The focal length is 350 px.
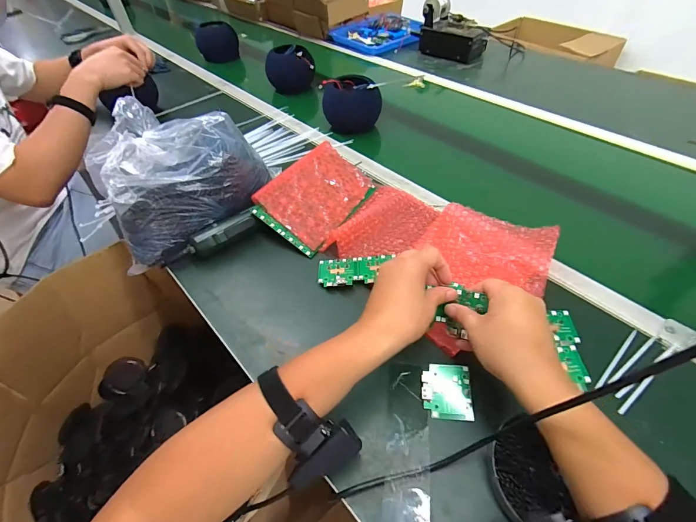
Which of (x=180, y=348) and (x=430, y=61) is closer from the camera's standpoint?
(x=180, y=348)

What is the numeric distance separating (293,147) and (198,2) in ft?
5.24

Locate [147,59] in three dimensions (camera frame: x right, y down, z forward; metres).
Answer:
(-0.497, -0.498, 0.855)

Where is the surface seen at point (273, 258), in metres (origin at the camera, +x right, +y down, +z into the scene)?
(-0.115, -0.003, 0.535)

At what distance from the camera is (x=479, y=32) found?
1.04 m

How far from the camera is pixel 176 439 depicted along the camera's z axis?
11.59 inches

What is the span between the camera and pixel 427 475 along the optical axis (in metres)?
0.34

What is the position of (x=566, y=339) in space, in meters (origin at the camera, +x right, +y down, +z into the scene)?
(0.274, 0.098, 0.433)

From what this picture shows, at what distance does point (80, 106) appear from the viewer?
2.227ft

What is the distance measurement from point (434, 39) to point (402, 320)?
1091 mm

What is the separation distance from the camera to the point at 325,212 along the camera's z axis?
58.7 cm

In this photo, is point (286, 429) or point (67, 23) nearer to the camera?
point (286, 429)

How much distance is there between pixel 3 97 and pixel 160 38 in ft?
4.43

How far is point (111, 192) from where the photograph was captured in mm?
467

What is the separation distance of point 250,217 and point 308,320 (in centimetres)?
20.2

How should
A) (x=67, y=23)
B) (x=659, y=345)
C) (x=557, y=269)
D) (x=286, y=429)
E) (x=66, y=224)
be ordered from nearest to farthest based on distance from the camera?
(x=286, y=429) < (x=659, y=345) < (x=557, y=269) < (x=66, y=224) < (x=67, y=23)

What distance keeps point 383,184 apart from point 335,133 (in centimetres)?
23.3

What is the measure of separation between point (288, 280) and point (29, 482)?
710 mm

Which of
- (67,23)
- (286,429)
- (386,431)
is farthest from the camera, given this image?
(67,23)

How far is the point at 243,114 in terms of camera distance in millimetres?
903

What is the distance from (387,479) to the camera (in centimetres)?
34.3

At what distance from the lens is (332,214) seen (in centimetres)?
58.9

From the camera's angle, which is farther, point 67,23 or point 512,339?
point 67,23
